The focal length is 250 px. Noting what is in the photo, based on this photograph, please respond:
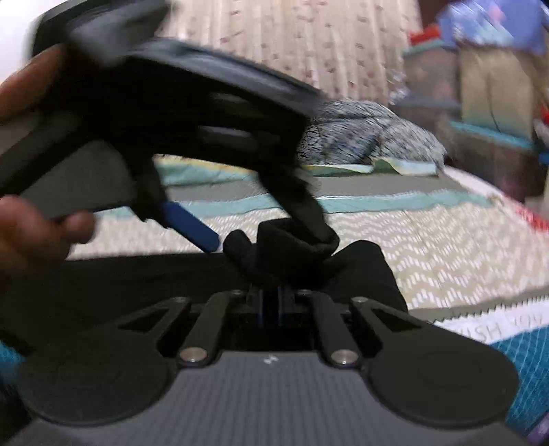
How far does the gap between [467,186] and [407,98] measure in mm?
869

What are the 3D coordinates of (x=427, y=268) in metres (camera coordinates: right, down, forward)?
(0.185, 0.057, 0.256)

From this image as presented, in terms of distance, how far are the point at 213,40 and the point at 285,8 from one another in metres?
0.445

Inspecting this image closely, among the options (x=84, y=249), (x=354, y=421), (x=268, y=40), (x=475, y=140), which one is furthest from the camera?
(x=268, y=40)

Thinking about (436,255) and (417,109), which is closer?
(436,255)

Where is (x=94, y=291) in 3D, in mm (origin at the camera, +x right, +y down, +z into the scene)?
(-217, 88, 257)

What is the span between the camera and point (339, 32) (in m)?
1.105

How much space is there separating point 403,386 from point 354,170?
0.660 meters

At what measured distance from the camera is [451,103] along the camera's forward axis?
2.375 feet

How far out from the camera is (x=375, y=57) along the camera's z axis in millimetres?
1141

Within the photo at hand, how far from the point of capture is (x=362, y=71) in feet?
3.926

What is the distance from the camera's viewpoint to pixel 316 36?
113.1 centimetres

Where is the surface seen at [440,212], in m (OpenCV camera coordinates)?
(0.306, -0.013, 0.387)

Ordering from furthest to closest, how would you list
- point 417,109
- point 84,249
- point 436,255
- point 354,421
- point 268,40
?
point 268,40
point 417,109
point 84,249
point 436,255
point 354,421

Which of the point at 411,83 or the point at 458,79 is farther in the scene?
the point at 411,83

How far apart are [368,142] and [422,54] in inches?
27.30

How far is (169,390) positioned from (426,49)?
1339 mm

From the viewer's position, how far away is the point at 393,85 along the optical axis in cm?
118.1

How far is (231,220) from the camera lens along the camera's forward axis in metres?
0.469

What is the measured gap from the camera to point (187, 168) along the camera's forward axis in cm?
69.9

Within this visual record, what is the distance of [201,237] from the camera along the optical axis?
0.182m

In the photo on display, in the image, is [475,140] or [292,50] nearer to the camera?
[475,140]

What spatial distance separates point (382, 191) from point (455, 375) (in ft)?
1.752
